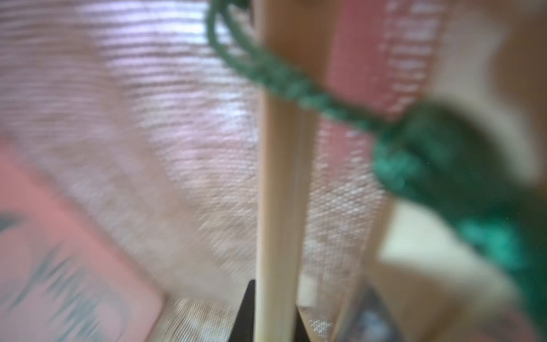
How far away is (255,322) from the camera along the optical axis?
0.065 meters

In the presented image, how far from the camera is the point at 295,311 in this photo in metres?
0.066

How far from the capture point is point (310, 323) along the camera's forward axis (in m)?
0.186

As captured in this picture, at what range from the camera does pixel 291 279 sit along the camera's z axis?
64 mm

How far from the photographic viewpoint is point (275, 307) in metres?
0.064
